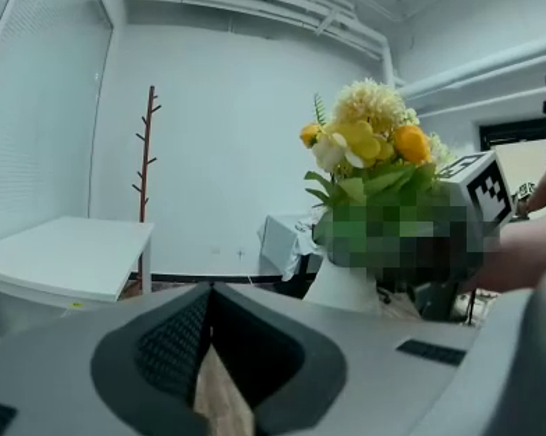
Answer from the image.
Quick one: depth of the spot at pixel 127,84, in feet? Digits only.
4.6
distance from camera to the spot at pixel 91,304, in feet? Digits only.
1.4
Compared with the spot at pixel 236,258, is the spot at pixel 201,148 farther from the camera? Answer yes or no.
No
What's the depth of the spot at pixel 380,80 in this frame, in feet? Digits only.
8.8
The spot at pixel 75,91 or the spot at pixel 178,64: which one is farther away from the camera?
spot at pixel 178,64
